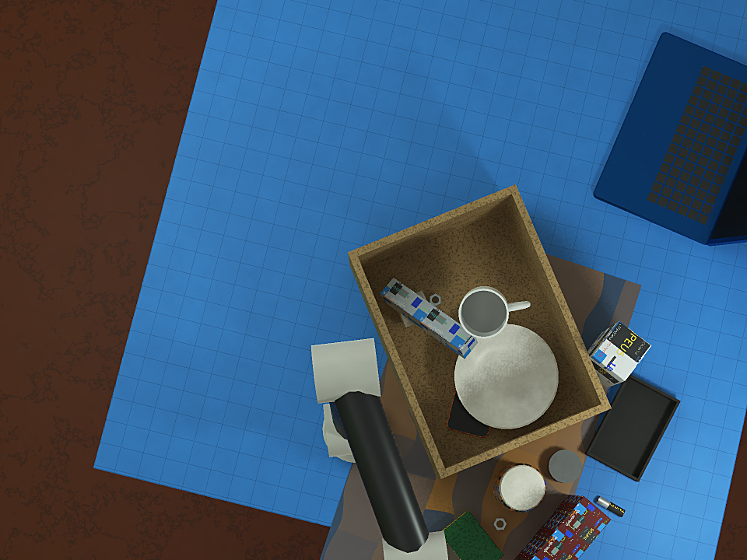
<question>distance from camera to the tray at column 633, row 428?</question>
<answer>approximately 271 cm</answer>
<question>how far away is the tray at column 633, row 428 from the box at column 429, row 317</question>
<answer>approximately 41 cm</answer>
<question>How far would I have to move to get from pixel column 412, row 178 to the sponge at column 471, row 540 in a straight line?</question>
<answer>approximately 64 cm</answer>
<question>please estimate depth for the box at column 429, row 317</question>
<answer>approximately 263 cm</answer>
